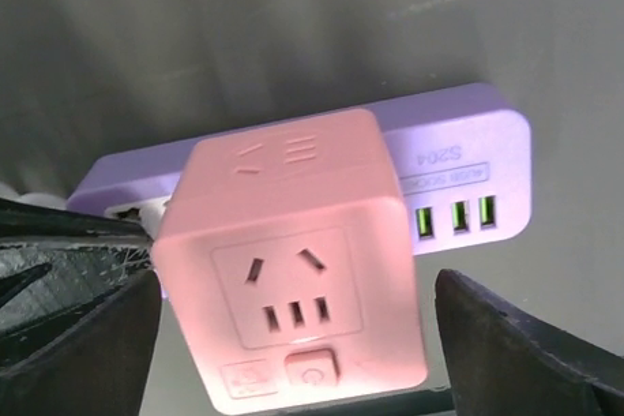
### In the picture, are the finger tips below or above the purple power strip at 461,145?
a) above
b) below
b

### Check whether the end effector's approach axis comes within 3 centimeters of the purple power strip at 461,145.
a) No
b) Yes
a

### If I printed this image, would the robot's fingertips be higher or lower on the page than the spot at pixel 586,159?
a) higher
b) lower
b

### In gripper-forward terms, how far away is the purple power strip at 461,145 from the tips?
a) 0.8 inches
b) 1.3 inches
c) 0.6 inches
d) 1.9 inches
d

